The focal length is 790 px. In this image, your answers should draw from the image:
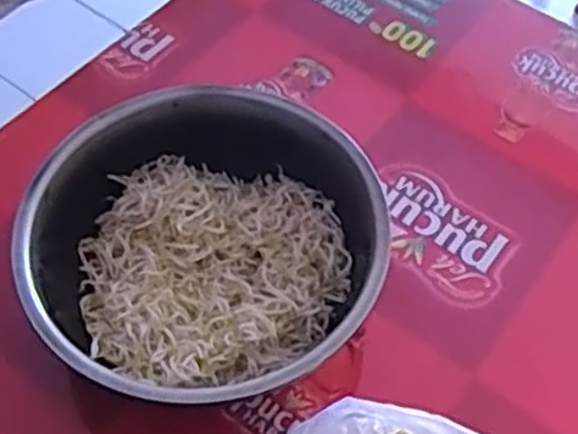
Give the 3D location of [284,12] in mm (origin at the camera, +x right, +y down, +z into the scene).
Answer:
(-5, -245, 942)

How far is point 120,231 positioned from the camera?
717 millimetres

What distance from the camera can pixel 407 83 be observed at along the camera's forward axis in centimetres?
87.3

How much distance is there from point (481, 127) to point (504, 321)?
0.226 metres

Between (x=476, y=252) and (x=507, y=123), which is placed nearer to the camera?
(x=476, y=252)

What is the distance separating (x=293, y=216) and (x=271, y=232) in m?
0.027

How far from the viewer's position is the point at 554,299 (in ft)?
2.406

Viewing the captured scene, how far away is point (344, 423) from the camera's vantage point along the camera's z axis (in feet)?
1.946

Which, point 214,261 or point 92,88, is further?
point 92,88

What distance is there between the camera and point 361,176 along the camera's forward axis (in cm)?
65.1

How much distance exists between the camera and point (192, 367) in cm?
64.4

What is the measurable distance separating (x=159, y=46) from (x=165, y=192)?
252 mm

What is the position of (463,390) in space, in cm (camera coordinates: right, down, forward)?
(15.0, 14.9, 68.6)

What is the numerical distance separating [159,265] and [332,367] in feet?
0.580

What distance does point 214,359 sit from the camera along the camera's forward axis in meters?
0.653

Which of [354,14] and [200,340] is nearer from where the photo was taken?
[200,340]

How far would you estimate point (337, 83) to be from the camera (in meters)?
0.876

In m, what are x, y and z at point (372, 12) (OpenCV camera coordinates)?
(0.099, -0.242, 0.929)

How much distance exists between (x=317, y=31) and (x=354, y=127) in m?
0.146

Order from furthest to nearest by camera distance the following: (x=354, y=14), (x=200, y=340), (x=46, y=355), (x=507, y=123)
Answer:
(x=354, y=14) → (x=507, y=123) → (x=46, y=355) → (x=200, y=340)

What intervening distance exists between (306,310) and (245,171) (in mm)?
164

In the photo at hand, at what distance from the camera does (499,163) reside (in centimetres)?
82.2

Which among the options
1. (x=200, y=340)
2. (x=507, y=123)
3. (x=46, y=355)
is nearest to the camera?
(x=200, y=340)
